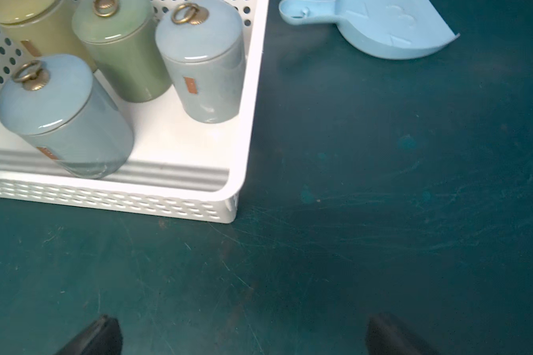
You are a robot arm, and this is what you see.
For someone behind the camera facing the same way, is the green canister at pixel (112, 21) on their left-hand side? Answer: yes
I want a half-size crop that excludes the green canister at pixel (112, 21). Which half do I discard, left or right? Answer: left
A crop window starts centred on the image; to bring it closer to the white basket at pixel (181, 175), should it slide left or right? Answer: left
